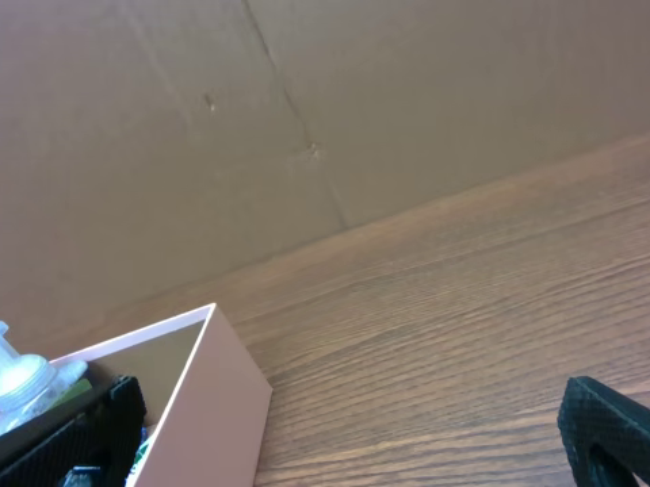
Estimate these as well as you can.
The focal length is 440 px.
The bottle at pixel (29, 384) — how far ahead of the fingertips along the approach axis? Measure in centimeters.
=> 18.0
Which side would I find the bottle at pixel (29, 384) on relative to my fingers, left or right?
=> left
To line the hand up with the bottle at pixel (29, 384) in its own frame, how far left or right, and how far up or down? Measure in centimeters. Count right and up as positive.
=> -24.0, -16.3
